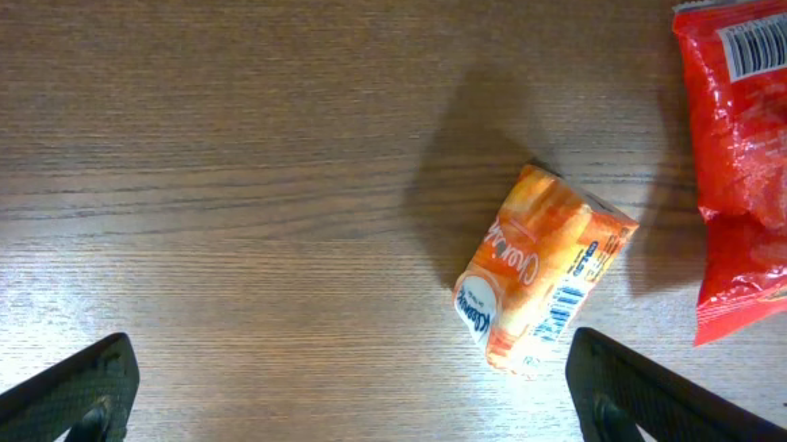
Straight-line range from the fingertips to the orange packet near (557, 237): 99 mm.
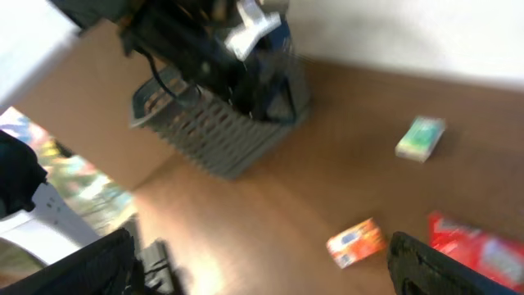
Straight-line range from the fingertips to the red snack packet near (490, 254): 357 mm.
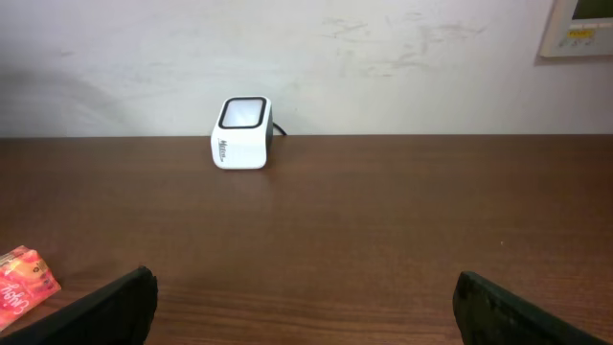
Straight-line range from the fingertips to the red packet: 323 mm.
